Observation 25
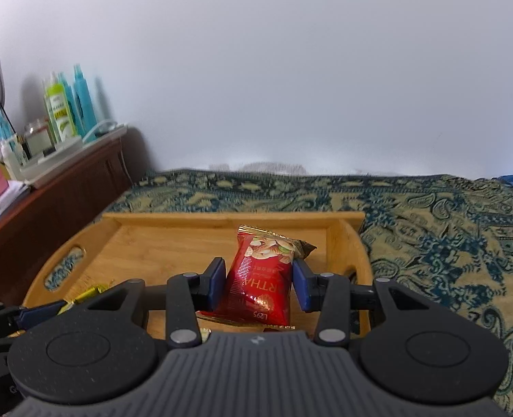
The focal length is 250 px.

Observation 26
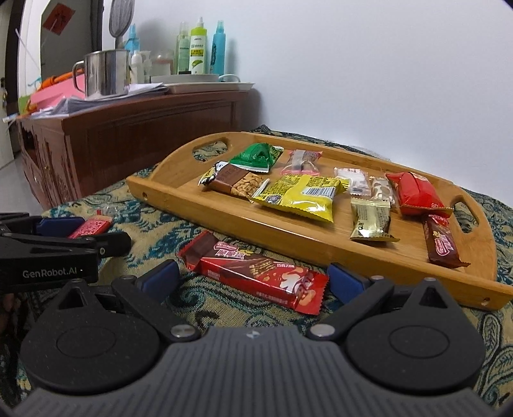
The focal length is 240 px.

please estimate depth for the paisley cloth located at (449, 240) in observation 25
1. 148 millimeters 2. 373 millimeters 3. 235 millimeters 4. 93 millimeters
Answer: 3. 235 millimeters
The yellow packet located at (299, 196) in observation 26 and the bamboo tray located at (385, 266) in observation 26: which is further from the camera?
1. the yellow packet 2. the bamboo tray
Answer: 1. the yellow packet
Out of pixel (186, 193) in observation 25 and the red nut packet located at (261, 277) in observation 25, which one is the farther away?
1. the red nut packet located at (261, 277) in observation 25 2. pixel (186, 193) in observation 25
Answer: 2. pixel (186, 193) in observation 25
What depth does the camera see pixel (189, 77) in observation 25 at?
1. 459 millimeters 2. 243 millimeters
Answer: 1. 459 millimeters
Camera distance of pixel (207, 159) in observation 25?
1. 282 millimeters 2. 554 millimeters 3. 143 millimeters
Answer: 2. 554 millimeters
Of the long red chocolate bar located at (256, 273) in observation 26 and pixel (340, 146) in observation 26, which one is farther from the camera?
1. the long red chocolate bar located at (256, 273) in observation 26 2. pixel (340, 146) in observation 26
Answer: 2. pixel (340, 146) in observation 26
